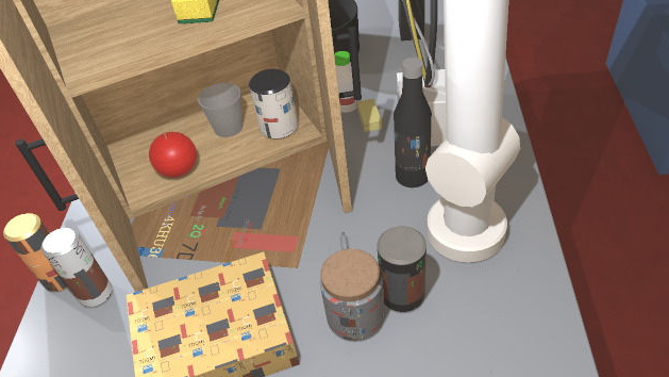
### Calculate the distance from the can at pixel [273, 103] to the cup at pixel [224, 116]. I need it in cm. Reply in plain English.
The distance is about 10.2 cm.

### Say the depth of the can at pixel [273, 103]. I need it in cm. Reply in plain English.
107.7 cm from the camera.

### Based on this photo, what's the distance between the spot at [131, 103] and the spot at [415, 181], in cm? Reply in plain English.
About 54.7 cm apart.

### What's the depth to the spot at [131, 103], in cm? Reply in plain English.
About 113.8 cm from the camera.

### What depth does the camera see the cup at pixel [224, 116] at, in cm? Reply in plain English.
About 111.3 cm.

